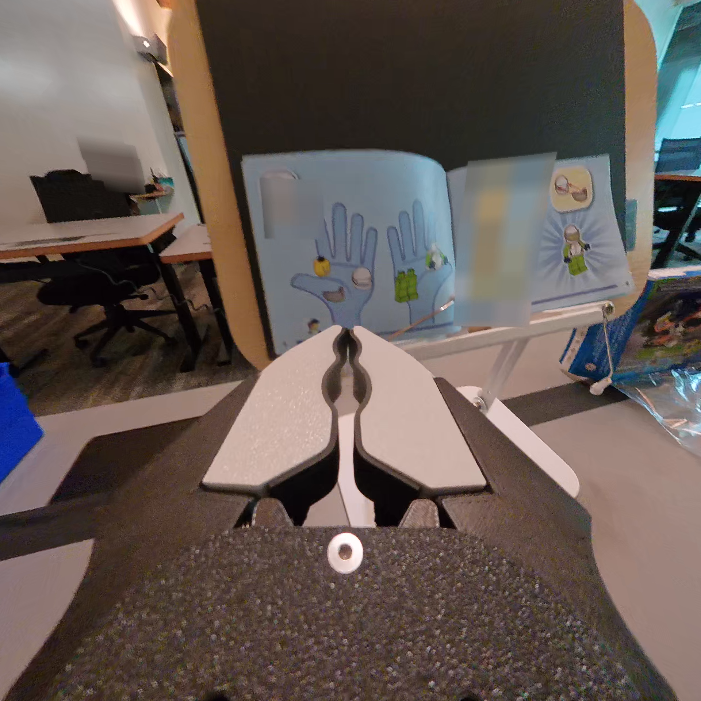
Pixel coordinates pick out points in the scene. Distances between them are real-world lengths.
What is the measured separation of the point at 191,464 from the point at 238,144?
0.175 meters

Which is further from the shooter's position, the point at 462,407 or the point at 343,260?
the point at 343,260

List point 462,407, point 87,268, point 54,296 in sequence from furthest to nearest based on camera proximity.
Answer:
1. point 54,296
2. point 87,268
3. point 462,407

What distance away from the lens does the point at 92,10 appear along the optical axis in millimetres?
2765

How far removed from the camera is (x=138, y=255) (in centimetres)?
137.8

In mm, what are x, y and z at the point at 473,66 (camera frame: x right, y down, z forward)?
(79, -181, 188)

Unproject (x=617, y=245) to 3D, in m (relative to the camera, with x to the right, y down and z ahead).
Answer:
(0.200, -0.079, 0.221)

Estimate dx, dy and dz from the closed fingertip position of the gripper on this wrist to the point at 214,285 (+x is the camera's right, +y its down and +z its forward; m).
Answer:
(-0.786, -0.366, 1.558)

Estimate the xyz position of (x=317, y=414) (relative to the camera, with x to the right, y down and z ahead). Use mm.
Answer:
(-9, 18, 81)

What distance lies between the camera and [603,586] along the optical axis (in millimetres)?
49

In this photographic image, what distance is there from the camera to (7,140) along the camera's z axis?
3049mm

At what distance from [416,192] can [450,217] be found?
0.044 meters

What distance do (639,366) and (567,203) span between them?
0.985 ft

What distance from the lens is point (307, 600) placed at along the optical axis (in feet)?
0.143

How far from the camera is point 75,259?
132.6 centimetres

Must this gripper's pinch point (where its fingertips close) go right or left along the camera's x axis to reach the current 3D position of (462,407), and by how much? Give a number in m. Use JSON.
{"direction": "right", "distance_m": 0.033}

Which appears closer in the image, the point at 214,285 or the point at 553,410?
the point at 553,410

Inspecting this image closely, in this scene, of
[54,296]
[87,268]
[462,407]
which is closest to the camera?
[462,407]

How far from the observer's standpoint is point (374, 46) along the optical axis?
0.570 ft

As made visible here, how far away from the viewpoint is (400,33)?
176mm

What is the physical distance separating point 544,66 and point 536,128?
0.039m

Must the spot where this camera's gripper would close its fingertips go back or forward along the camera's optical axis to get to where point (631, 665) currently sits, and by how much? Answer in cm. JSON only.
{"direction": "back", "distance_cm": 10.2}

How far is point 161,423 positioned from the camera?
1.251 ft

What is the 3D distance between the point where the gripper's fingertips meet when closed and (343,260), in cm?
4.7

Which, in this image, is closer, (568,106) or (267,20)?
(267,20)

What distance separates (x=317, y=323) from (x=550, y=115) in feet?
0.713

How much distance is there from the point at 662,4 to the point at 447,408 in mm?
7039
